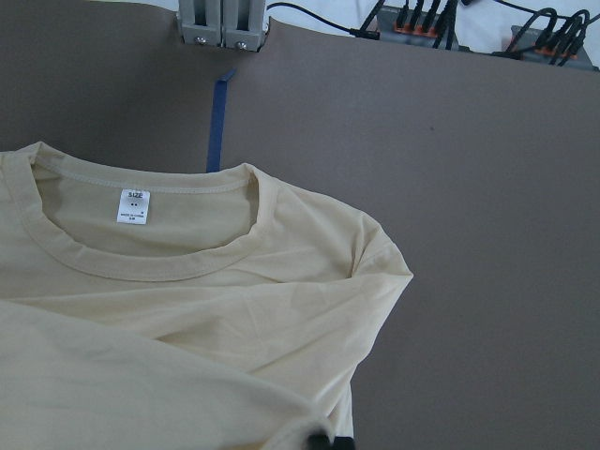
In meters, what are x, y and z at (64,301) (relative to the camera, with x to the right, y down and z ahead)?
(-0.165, 0.052, 0.304)

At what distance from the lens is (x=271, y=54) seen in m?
0.370

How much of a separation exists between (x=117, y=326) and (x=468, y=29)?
51.2 cm

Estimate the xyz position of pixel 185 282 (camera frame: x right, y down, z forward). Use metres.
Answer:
(-0.085, 0.041, 0.323)

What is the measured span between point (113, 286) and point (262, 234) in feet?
0.373

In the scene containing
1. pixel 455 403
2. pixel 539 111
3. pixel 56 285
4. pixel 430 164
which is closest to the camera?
pixel 56 285

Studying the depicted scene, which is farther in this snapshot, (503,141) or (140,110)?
(503,141)

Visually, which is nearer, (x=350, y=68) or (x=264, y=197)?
(x=264, y=197)

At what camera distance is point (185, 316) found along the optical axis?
31.5cm

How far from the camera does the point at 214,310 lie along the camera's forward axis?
1.049ft

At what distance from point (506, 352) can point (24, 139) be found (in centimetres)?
40.8

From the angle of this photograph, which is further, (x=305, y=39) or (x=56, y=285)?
(x=305, y=39)

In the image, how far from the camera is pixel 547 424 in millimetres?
346

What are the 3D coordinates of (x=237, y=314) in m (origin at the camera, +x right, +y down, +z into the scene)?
(-0.046, 0.064, 0.323)

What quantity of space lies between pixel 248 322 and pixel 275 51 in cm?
22.6

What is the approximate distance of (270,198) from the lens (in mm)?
343

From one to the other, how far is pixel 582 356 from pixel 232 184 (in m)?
0.323

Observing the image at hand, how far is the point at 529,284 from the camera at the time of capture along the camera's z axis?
1.209ft

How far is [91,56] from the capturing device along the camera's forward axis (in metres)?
0.344

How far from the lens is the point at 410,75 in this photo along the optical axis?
15.36 inches

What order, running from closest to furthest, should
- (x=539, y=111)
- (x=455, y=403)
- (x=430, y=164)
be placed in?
(x=455, y=403), (x=430, y=164), (x=539, y=111)

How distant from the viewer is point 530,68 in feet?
1.360

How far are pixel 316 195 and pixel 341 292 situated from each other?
8.0 centimetres
